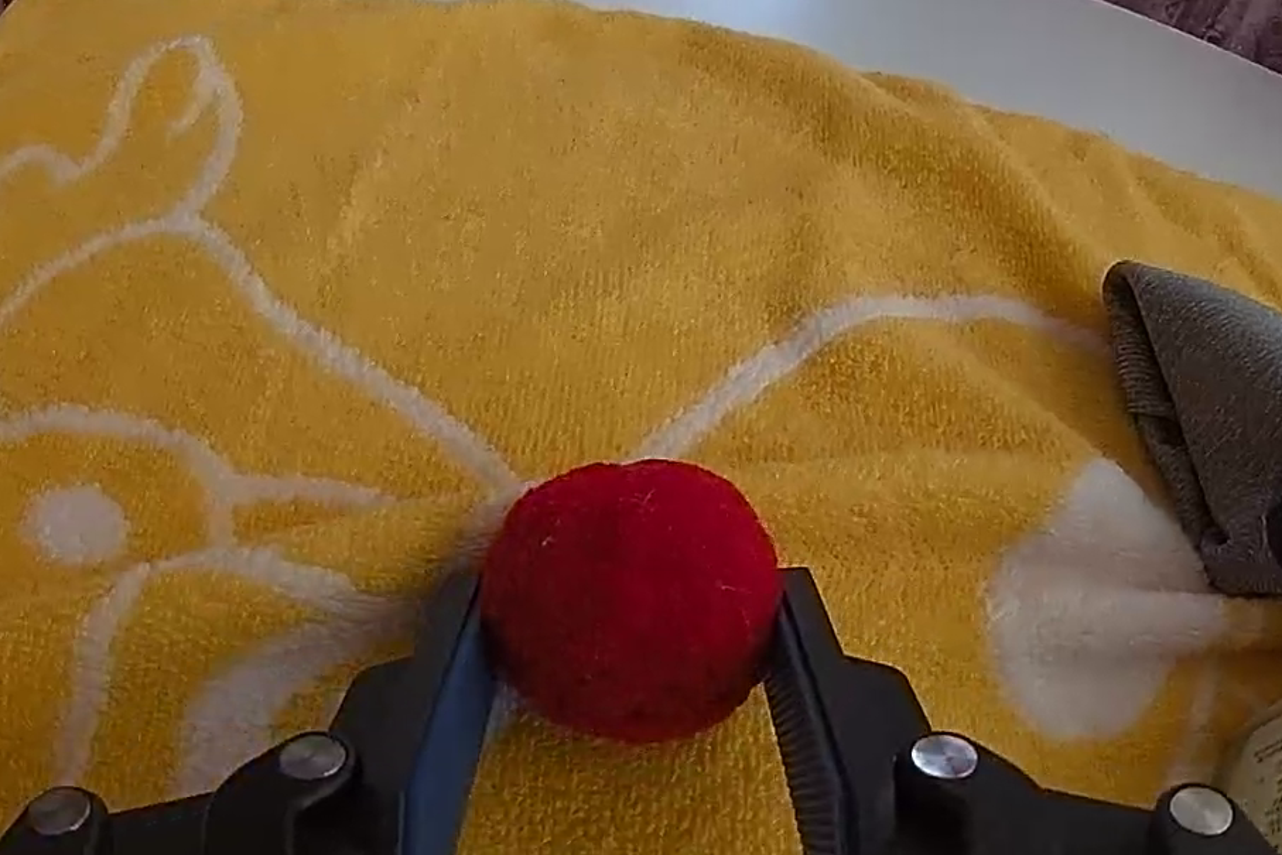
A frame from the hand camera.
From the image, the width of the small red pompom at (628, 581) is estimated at 4 centimetres.
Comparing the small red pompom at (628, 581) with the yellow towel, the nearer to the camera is the small red pompom.
